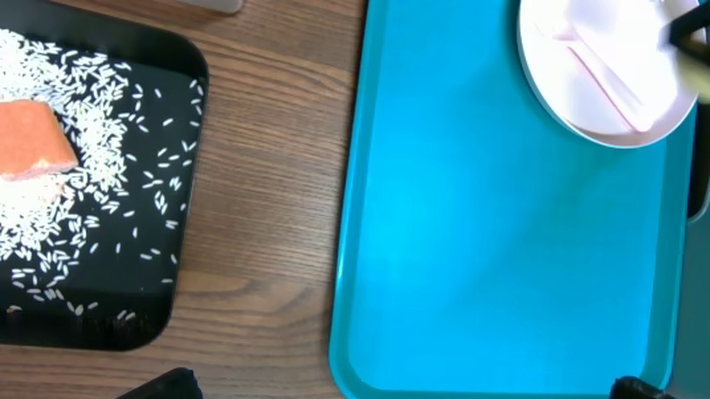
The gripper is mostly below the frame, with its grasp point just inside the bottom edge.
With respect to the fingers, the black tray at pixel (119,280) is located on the left.
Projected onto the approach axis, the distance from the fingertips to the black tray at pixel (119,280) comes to 163 mm.
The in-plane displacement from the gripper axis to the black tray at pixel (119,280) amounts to 183 mm to the left and 71 mm down.
